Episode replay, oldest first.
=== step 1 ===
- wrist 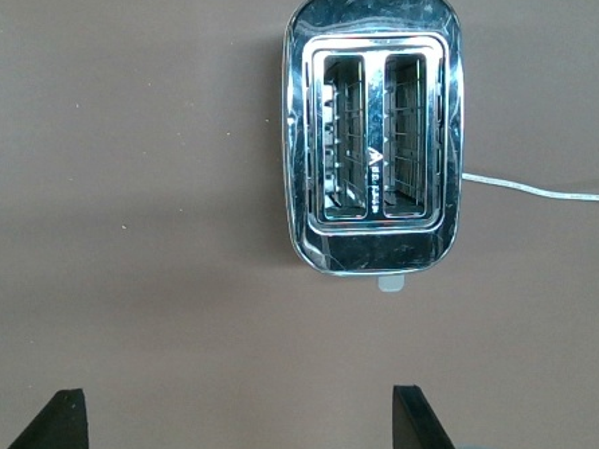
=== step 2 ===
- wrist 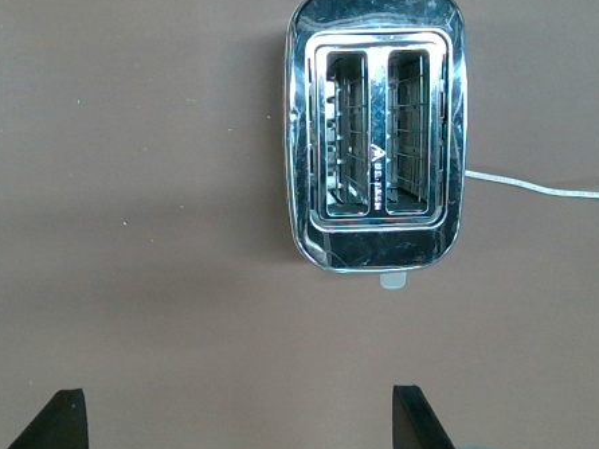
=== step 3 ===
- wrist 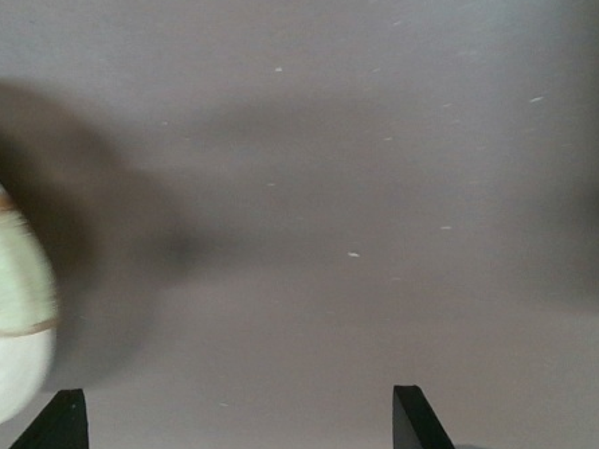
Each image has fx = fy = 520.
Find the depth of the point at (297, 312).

~43.7 centimetres

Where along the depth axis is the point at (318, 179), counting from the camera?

~39.8 centimetres

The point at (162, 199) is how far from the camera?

~42.2 centimetres

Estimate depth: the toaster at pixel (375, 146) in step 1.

~45.6 centimetres

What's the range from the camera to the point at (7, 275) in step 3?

~38.2 centimetres

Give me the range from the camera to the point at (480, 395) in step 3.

~43.7 centimetres

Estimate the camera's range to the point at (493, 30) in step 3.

~34.8 centimetres

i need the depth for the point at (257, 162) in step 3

~40.0 centimetres

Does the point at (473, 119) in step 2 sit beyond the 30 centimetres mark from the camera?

yes

